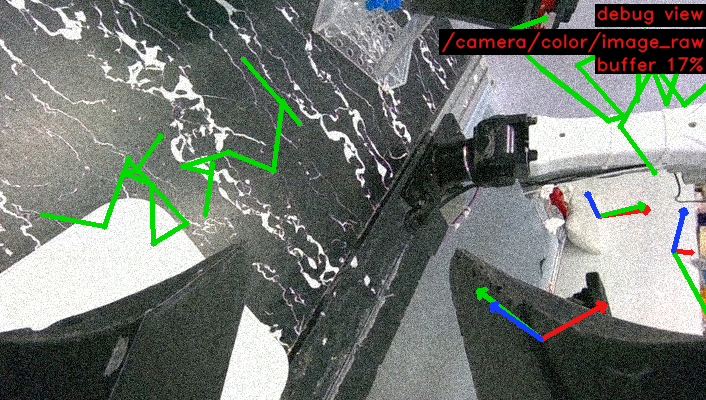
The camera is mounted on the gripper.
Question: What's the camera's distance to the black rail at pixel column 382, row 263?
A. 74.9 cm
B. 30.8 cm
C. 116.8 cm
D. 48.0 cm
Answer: D. 48.0 cm

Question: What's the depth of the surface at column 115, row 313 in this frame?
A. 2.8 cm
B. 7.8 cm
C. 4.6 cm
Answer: B. 7.8 cm

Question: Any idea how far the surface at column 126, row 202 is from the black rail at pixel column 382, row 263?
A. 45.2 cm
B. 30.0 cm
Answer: B. 30.0 cm

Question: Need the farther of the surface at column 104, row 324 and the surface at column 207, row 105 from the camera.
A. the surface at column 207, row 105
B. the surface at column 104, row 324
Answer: A. the surface at column 207, row 105

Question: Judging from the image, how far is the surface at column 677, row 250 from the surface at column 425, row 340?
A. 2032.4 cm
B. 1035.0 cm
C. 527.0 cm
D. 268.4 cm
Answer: D. 268.4 cm

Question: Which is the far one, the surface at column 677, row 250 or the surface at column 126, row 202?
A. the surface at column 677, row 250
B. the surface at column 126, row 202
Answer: A. the surface at column 677, row 250

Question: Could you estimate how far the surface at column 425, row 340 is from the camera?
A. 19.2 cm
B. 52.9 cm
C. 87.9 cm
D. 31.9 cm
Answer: B. 52.9 cm

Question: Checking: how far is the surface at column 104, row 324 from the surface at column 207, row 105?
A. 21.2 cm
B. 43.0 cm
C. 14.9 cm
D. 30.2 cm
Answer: D. 30.2 cm

